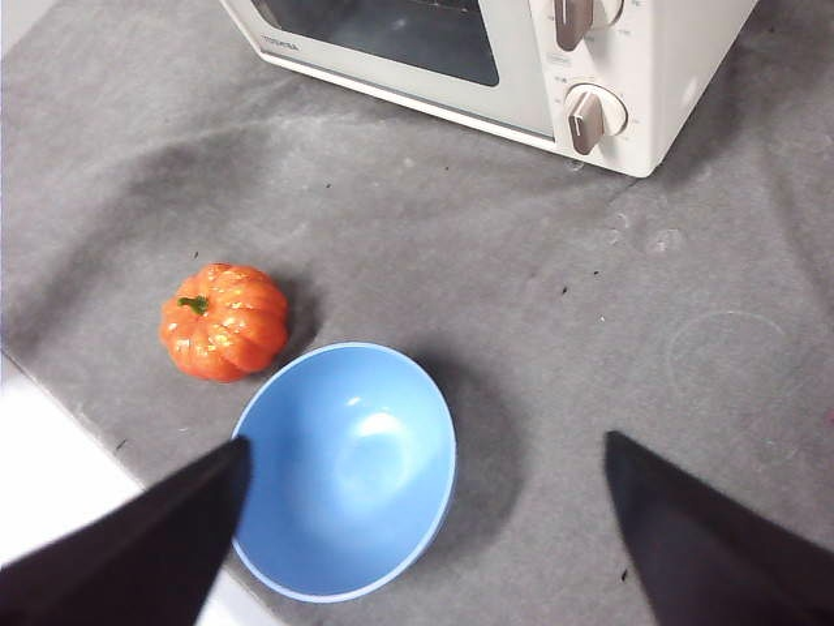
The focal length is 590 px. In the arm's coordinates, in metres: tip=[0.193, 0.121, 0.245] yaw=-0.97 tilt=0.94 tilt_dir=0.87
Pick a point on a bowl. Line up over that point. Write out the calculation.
Bowl: at (348, 429)
Spot straight below the gripper: (569, 574)
Gap right in the picture ~ -0.123 m
Gap up in the picture ~ 0.083 m
Picture right, in the arm's axes = (cos(yaw), sin(yaw)) = (cos(-0.97), sin(-0.97)) = (0.565, -0.825)
Picture up, in the arm's axes = (-sin(yaw), cos(yaw)) = (0.825, 0.565)
Move = gap right * picture right + gap up * picture up = -0.123 * (0.565, -0.825) + 0.083 * (0.825, 0.565) = (-0.001, 0.148) m
Goal = tip + move = (0.193, 0.121) + (-0.001, 0.148) = (0.192, 0.269) m
Distance to move = sqrt((-0.001)**2 + 0.148**2) = 0.148 m
Lined up before moving (within 0.02 m)? 0.148 >= 0.02, so no
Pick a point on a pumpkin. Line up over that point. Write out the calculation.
Pumpkin: at (224, 318)
Spot straight below the gripper: (569, 574)
Gap right in the picture ~ -0.197 m
Gap up in the picture ~ 0.152 m
Picture right, in the arm's axes = (cos(yaw), sin(yaw)) = (cos(-0.97), sin(-0.97)) = (0.565, -0.825)
Picture up, in the arm's axes = (-sin(yaw), cos(yaw)) = (0.825, 0.565)
Move = gap right * picture right + gap up * picture up = -0.197 * (0.565, -0.825) + 0.152 * (0.825, 0.565) = (0.014, 0.248) m
Goal = tip + move = (0.193, 0.121) + (0.014, 0.248) = (0.207, 0.369) m
Distance to move = sqrt(0.014**2 + 0.248**2) = 0.248 m
Lined up before moving (within 0.02 m)? 0.248 >= 0.02, so no
